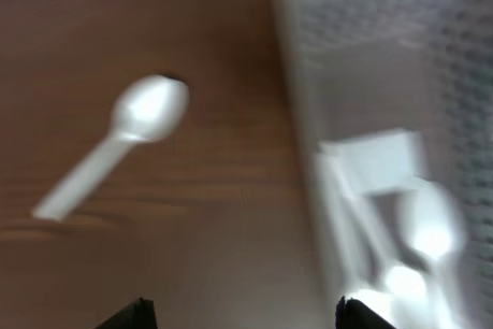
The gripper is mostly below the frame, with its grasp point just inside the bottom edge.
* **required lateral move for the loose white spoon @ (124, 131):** Left.
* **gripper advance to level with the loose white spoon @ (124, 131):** 22.1 cm.
